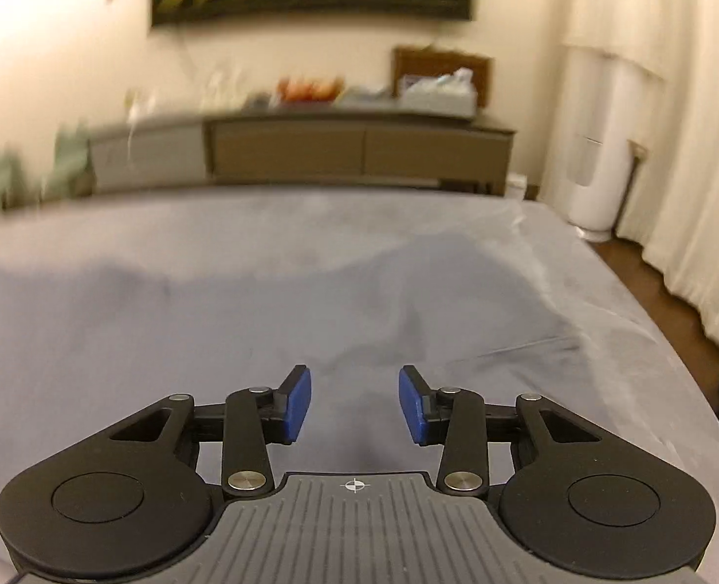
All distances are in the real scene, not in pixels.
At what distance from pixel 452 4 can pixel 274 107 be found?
88.3 cm

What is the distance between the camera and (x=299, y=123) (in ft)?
4.000

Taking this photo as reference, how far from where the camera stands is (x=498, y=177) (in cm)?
135.9

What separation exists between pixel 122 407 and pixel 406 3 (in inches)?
64.37

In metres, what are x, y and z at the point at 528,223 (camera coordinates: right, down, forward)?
(0.246, -0.101, 0.489)

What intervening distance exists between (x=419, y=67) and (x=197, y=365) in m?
1.592

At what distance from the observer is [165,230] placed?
43.2 cm

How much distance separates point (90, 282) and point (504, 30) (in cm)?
181.6

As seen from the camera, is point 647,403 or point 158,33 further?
point 158,33

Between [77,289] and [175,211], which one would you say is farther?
[175,211]

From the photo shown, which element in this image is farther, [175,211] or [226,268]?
[175,211]

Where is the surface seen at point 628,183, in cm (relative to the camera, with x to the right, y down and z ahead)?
(124.0, -50.3, 130.1)

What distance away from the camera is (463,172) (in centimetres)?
134.3

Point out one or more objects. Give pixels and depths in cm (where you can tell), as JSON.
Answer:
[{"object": "curtains", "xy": [696, 129]}, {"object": "table", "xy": [646, 335], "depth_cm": 29.8}]

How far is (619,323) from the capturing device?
1.027 ft

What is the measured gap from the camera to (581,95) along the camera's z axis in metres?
1.109

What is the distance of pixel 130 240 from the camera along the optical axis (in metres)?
0.410

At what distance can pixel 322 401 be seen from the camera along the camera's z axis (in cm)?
23.9
